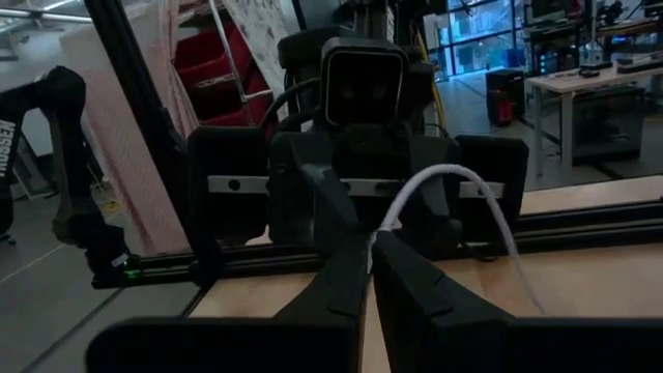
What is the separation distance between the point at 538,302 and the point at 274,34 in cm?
246.6

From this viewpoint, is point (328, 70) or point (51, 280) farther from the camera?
point (51, 280)

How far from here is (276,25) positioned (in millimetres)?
2515

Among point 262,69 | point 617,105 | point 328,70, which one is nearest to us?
point 328,70

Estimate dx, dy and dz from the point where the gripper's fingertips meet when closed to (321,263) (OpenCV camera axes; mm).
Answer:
(-32, 99, 421)

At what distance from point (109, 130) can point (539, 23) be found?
4.38m

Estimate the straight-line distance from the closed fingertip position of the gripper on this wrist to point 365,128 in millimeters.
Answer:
101

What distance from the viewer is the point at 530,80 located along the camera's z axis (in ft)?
7.81

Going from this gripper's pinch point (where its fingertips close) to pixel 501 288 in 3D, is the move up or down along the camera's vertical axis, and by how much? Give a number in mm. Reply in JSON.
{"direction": "down", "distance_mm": 101}

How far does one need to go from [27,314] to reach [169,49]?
2.03 m

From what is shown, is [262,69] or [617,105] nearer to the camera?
[262,69]

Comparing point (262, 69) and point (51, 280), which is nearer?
point (262, 69)

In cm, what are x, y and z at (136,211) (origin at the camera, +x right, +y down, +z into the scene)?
(-135.5, 15.8, 227.9)

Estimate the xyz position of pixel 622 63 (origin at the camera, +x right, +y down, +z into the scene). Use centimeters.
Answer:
(180.8, -78.7, 209.8)

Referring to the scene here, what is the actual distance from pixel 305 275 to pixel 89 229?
401mm

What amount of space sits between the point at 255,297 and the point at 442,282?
1.567ft

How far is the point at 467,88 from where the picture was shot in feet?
14.96

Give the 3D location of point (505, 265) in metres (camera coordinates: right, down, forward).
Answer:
(0.221, 0.100, 0.436)

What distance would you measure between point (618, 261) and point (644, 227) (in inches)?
2.50

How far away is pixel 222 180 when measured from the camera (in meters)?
0.19

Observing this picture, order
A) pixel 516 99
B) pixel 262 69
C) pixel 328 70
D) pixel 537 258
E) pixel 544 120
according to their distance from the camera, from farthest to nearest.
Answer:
pixel 516 99, pixel 544 120, pixel 262 69, pixel 537 258, pixel 328 70

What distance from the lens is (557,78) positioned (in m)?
2.23

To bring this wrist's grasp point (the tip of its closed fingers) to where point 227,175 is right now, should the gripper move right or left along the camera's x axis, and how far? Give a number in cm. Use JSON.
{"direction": "left", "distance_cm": 7.1}

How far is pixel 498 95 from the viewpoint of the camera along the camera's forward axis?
364.2 cm

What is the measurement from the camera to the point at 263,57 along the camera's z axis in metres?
2.12

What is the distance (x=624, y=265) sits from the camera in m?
0.39

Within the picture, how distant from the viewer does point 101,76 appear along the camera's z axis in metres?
2.02
